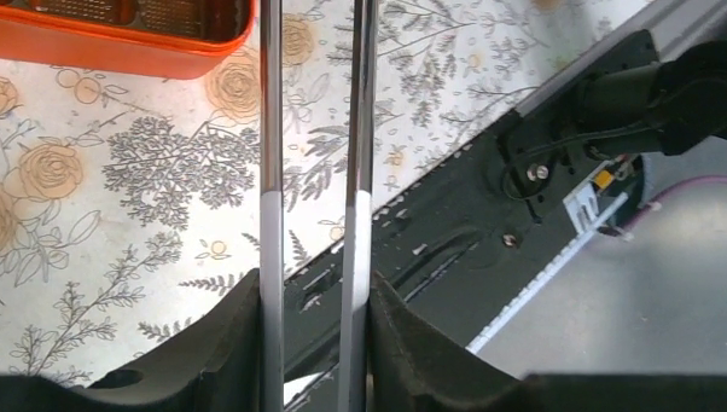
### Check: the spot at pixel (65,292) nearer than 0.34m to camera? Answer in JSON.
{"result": true}

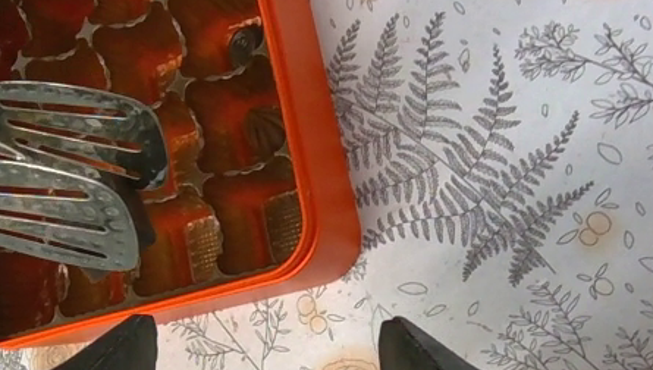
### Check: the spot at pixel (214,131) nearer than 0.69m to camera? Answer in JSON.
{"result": true}

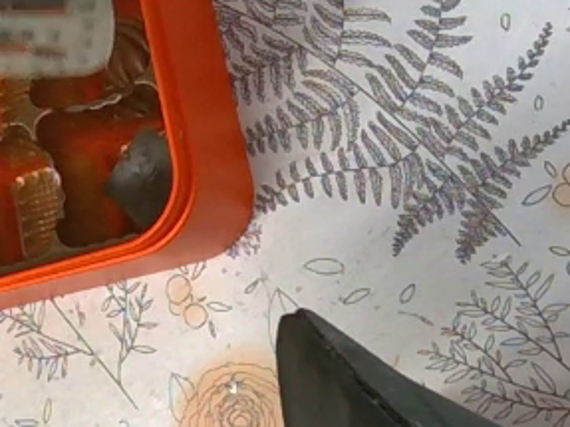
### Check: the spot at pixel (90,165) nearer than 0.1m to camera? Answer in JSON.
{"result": false}

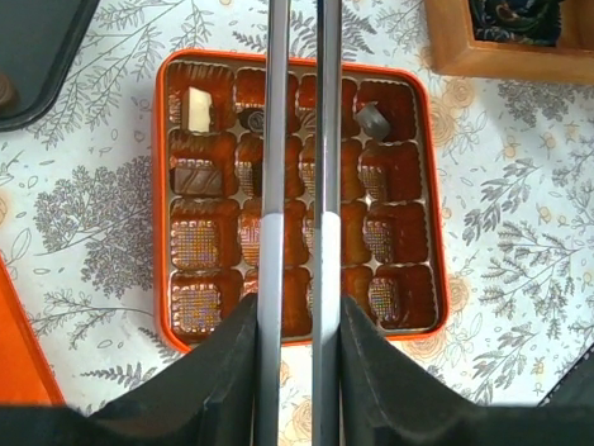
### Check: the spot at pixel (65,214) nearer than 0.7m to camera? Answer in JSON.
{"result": true}

